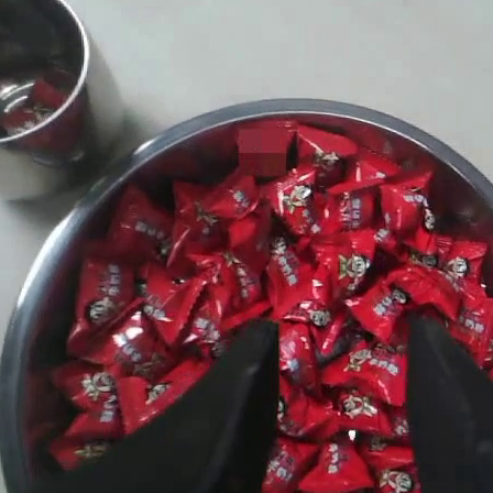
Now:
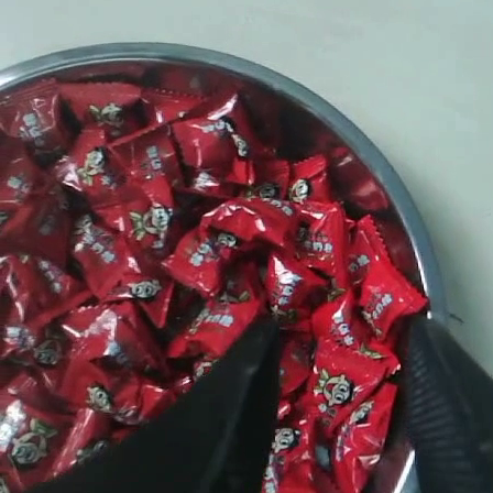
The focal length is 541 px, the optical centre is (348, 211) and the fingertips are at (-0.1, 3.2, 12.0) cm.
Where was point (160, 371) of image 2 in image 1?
[316, 394]
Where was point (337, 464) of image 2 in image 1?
out of view
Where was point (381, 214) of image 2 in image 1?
out of view
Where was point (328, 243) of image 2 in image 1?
[480, 324]
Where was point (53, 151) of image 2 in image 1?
[269, 176]
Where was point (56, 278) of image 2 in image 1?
[246, 286]
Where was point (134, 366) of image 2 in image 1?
[301, 384]
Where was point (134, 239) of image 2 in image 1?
[337, 277]
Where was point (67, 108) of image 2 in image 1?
[295, 145]
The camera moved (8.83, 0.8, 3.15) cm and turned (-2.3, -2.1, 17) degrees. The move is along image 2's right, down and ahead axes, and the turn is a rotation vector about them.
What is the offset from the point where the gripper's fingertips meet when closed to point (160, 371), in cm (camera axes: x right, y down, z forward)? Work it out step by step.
Same point in image 1: (316, 394)
Lens distortion: small
With the camera's turn undone = (316, 394) rotated by (2.3, 2.1, -17) degrees = (387, 369)
Disparity in x = 387 - 160 = 227 px
Pixels from centre = 387 - 348 = 39 px
Depth = (focal length × move right - pixels from centre × move ahead) / disparity = (541 × 8.83 - 39 × 3.15) / 227 = (4777.03 - 122.85) / 227 = 4654.18 / 227 = 20.5 cm
Right of the camera = (x - centre x) × depth / focal length = (160 - 348) × 20.5 / 541 = -7.1 cm
Down from the camera = (y - centre y) × depth / focal length = (371 - 211) × 20.5 / 541 = 6.1 cm
Offset = (right, down, depth) - fingertips = (-7.1, 6.1, 20.5) - (-0.1, 3.2, 12.0) = (-7.0, 2.9, 8.5) cm
Would the fingertips close on that exact spot? no
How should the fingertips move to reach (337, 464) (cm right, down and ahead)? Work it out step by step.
Same point in image 1: out of view, so can't triangulate
Estimated depth ≈ 20.3 cm
Right of the camera = (x - centre x) × depth / focal length = (337 - 348) × 20.3 / 541 = -0.4 cm
Down from the camera = (y - centre y) × depth / focal length = (464 - 211) × 20.3 / 541 = 9.5 cm
Offset = (right, down, depth) - fingertips = (-0.4, 9.5, 20.3) - (-0.1, 3.2, 12.0) = (-0.3, 6.3, 8.3) cm
Would the fingertips close on that exact spot? no
